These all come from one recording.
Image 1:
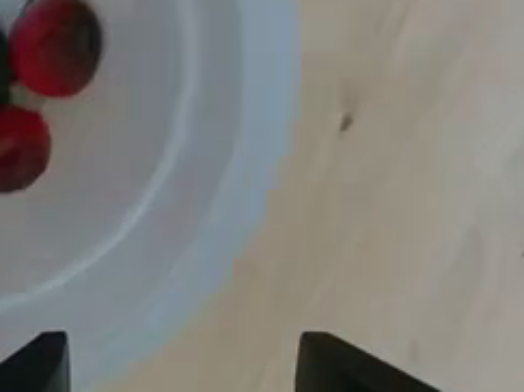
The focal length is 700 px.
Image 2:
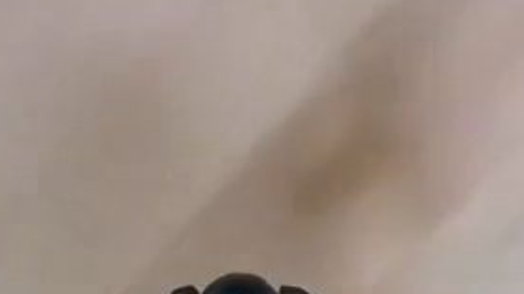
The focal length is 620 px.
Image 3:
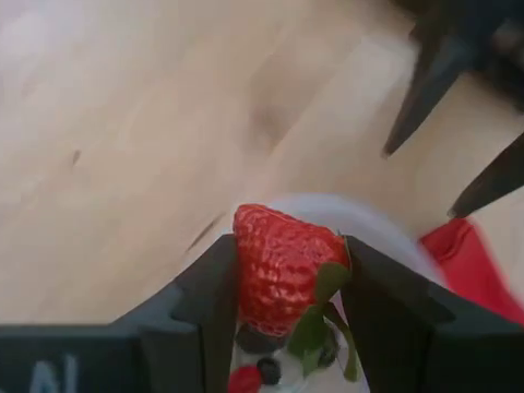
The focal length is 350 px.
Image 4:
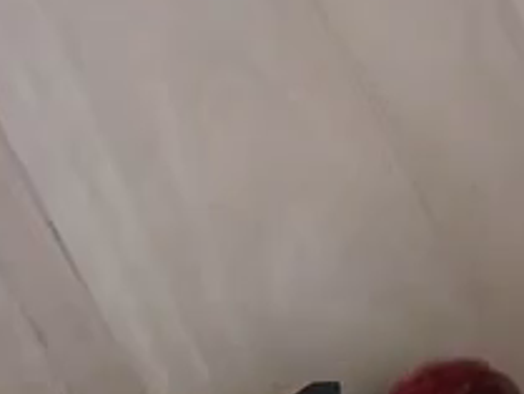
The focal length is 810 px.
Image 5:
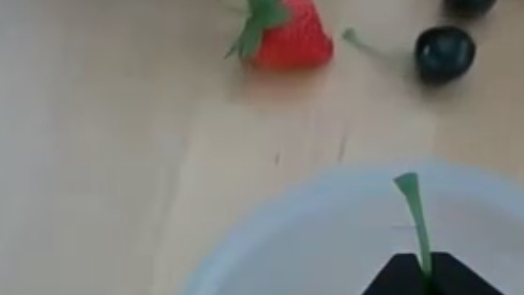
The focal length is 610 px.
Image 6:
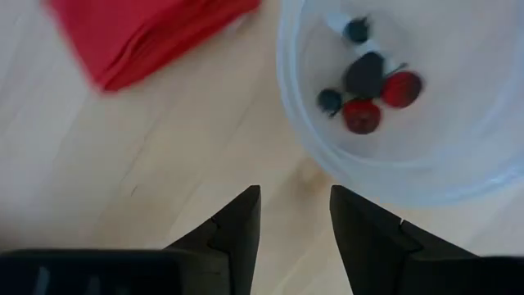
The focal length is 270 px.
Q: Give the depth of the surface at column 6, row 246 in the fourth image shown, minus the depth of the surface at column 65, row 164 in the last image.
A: -5.9 cm
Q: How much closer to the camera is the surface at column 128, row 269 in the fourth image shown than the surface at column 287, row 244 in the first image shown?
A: 8.8 cm
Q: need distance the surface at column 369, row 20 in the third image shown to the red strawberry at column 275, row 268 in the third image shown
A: 32.4 cm
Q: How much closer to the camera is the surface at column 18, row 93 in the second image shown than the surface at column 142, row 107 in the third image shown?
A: 10.7 cm
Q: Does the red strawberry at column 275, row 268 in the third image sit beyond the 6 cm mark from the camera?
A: yes
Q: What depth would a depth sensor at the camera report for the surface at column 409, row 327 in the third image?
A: 6.2 cm
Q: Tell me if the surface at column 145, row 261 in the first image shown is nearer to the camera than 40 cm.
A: yes
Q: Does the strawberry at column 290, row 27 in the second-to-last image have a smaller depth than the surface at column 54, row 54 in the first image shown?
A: no
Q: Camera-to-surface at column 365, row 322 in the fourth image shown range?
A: 11.1 cm
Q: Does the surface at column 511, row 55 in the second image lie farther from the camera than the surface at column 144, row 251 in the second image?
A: yes
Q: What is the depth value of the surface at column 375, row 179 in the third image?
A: 26.8 cm
